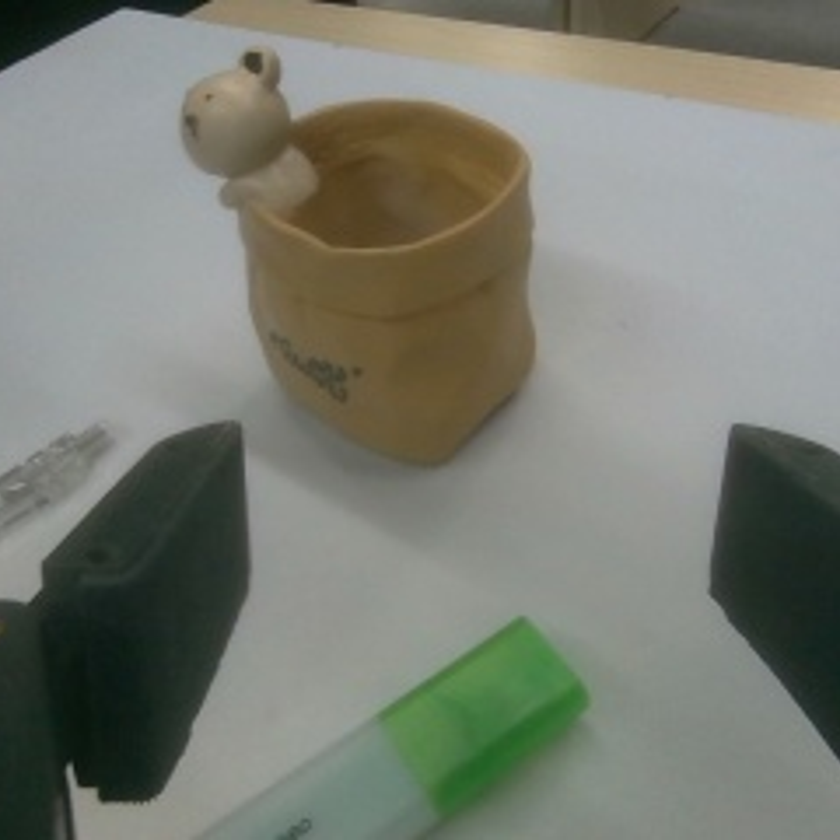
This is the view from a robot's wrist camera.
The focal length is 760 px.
Width of the tan pouch-shaped pen holder seen at (400,292) please. Round it.
=> 7 cm
What depth would a depth sensor at the camera report for the tan pouch-shaped pen holder seen at (400,292)? Round it.
=> 17 cm
